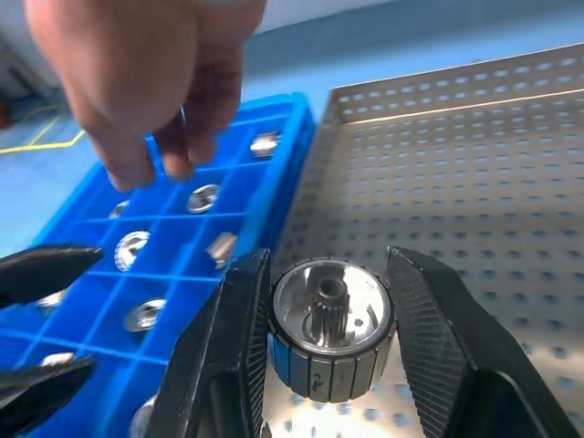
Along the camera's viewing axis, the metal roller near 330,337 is 8.7 cm out.
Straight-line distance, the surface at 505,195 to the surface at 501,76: 11.6 cm.
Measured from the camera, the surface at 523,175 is 27.3 cm away.
